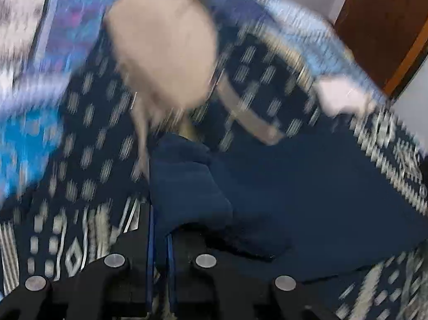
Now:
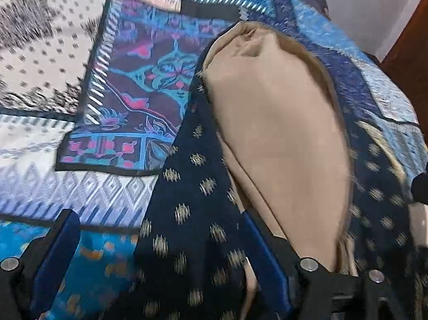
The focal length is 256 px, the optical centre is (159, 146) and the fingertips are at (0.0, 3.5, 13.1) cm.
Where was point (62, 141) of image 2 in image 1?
[18, 74]
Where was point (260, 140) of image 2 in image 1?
[142, 43]
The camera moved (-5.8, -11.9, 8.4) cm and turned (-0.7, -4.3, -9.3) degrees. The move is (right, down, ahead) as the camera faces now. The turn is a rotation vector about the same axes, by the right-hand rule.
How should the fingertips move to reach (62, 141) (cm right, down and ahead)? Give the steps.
Same point in image 1: (18, 74)
Lens distortion: too large to triangulate
Depth ~ 21.2 cm
Right of the camera ~ -8.5 cm
Down from the camera ~ -0.5 cm
From the fingertips = (right, down, depth) - fingertips = (-8.5, -0.5, 21.2) - (0.0, 3.5, 13.1) = (-8.5, -4.0, 8.1) cm
Is that point where the fingertips would close? no
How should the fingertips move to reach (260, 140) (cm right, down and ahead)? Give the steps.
Same point in image 1: (142, 43)
Lens distortion: too large to triangulate
Depth ~ 16.9 cm
Right of the camera ~ 7.1 cm
Down from the camera ~ -0.4 cm
From the fingertips = (right, down, depth) - fingertips = (7.1, -0.4, 16.9) - (0.0, 3.5, 13.1) = (7.1, -3.9, 3.8) cm
Is that point where the fingertips would close? no
